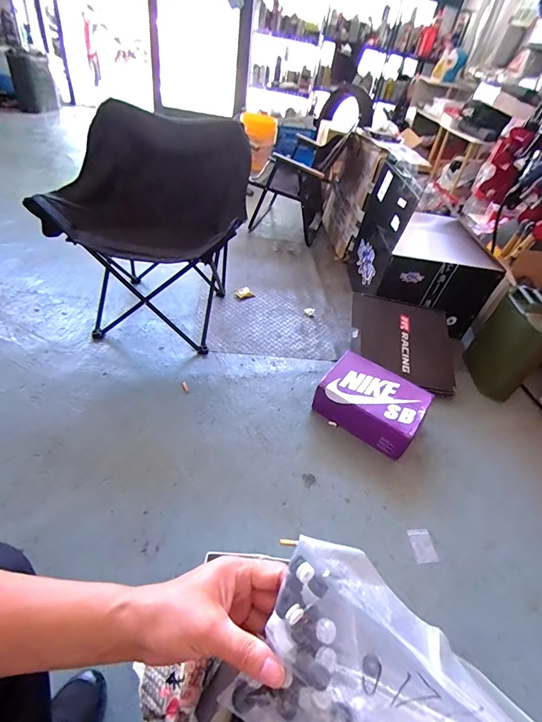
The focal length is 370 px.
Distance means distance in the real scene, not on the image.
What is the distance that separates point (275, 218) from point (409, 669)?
244.4 cm

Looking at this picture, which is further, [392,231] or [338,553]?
[392,231]

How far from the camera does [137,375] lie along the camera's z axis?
1.225 metres

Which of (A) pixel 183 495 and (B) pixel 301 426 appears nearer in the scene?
(A) pixel 183 495

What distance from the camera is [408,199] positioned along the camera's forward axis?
132.3 centimetres

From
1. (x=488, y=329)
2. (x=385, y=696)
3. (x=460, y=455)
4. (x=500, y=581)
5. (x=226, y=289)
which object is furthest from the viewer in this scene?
(x=226, y=289)

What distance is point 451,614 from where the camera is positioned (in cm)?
82.6

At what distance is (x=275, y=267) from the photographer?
184.4 cm

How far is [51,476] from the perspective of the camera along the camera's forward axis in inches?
36.47

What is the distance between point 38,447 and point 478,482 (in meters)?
1.241

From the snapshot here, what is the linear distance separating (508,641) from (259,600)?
816 mm

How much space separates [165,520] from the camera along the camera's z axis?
0.901 metres

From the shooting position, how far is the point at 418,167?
65.84 inches

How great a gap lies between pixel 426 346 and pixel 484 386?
26.6cm

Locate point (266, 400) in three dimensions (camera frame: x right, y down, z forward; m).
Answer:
(-0.016, 0.130, 1.211)

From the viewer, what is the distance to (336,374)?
1167 millimetres

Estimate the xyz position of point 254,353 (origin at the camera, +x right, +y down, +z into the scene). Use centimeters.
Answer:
(-6.3, -3.0, 137.0)

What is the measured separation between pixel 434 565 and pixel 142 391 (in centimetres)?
94.8

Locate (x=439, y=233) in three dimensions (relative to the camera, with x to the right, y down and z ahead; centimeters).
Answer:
(70.9, -53.7, 154.0)

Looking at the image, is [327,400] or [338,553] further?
[327,400]

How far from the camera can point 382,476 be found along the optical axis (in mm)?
1066

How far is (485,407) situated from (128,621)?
1385 millimetres

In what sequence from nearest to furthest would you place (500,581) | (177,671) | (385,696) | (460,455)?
1. (385,696)
2. (177,671)
3. (500,581)
4. (460,455)
